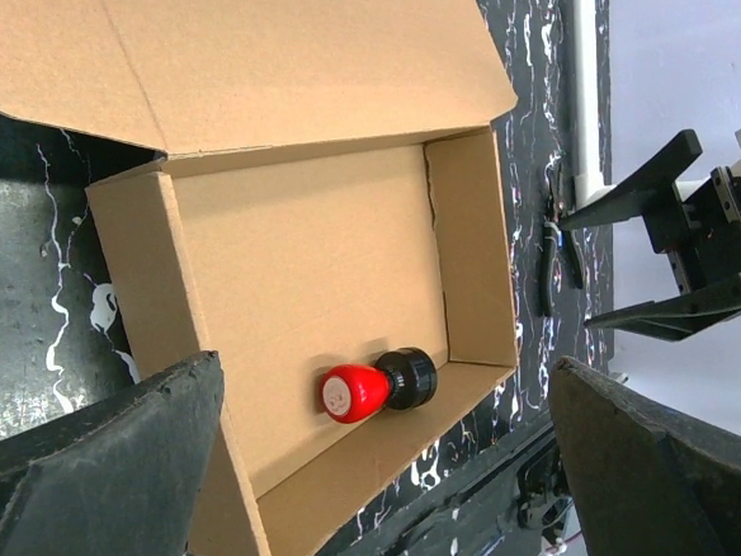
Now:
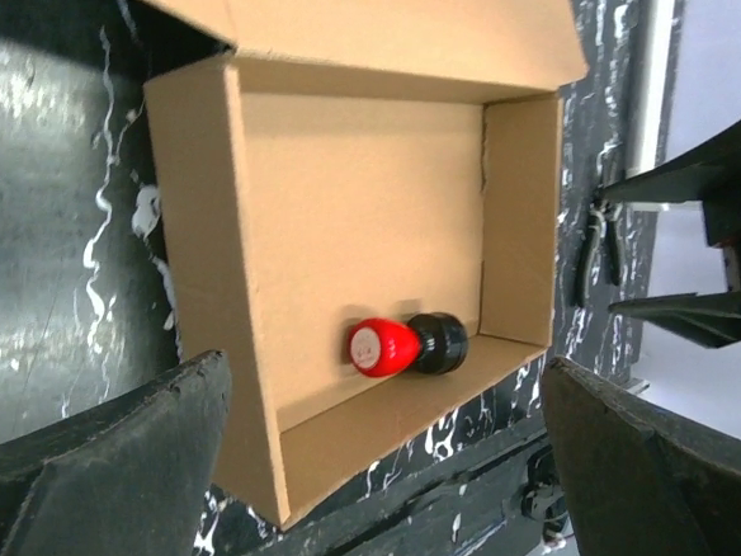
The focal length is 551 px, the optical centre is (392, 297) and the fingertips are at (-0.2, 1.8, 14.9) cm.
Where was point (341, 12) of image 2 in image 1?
[265, 98]
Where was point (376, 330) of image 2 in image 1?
[344, 377]
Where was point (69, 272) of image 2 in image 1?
[33, 380]
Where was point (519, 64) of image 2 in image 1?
[447, 108]
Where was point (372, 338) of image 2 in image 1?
[341, 385]
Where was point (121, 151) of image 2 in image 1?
[71, 255]
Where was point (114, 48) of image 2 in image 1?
[52, 161]
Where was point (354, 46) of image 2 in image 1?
[280, 128]
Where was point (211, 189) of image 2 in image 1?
[161, 283]
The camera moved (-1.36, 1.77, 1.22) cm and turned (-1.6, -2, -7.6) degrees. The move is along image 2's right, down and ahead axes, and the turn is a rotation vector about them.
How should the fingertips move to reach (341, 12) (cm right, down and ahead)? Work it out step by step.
In image 1: (265, 98)
Lens distortion: small
Corrected for the turn = (265, 98) rotated by (1.6, 2, 7.6) degrees = (312, 68)
Shift in y = 68 - 12 = 56 px
Pixels from centre = 68 - 297 = -229 px
Depth = (focal length * move down - pixels from centre * move ahead) / shift = (551 * 1.77 - (-229) * 1.22) / 56 = (975.27 - (-279.38)) / 56 = 1254.65 / 56 = 22.4 cm
Right of the camera ≈ -2.1 cm
Down from the camera ≈ -11.8 cm
Offset = (right, down, depth) - fingertips = (-2.1, -11.8, 22.4) - (-0.2, 1.8, 14.9) = (-1.9, -13.6, 7.5) cm
Between the fingers? no
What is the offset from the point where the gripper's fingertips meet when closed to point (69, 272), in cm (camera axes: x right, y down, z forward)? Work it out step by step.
In image 1: (33, 380)
Lens distortion: small
Corrected for the turn = (33, 380) rotated by (1.6, 2, 7.6) degrees = (54, 317)
Shift in y = 317 - 272 = 45 px
Pixels from centre = 317 - 297 = 20 px
Depth = (focal length * move down - pixels from centre * move ahead) / shift = (551 * 1.77 - 20 * 1.22) / 45 = (975.27 - 24.4) / 45 = 950.87 / 45 = 21.1 cm
Right of the camera = (x - centre x) * depth / focal length = (69 - 392) * 21.1 / 551 = -12.4 cm
Down from the camera = (y - centre y) * depth / focal length = (272 - 297) * 21.1 / 551 = -1.0 cm
Offset = (right, down, depth) - fingertips = (-12.4, -1.0, 21.1) - (-0.2, 1.8, 14.9) = (-12.2, -2.8, 6.2) cm
Between the fingers? no
